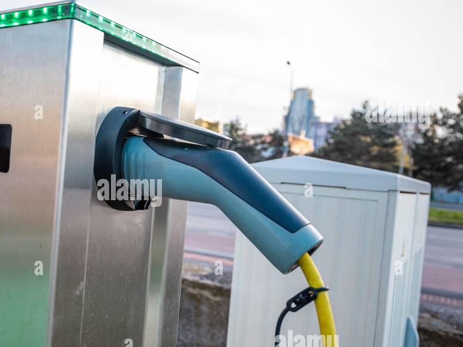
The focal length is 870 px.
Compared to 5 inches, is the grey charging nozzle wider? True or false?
false

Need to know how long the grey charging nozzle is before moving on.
10.9 inches

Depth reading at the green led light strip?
37.3 inches

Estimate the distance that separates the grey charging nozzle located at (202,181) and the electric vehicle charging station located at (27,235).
8.0 inches

